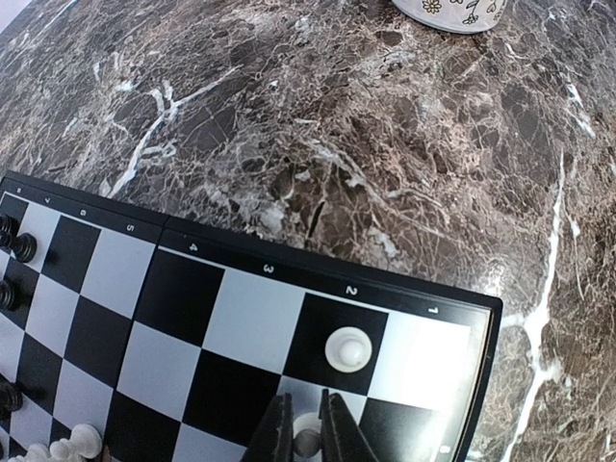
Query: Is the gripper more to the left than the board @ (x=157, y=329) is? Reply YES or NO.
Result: NO
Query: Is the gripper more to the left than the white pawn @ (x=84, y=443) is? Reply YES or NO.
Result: NO
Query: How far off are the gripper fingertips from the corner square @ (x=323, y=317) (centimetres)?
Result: roughly 3.4 cm
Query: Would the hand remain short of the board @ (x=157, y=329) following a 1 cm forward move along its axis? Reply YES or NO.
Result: YES
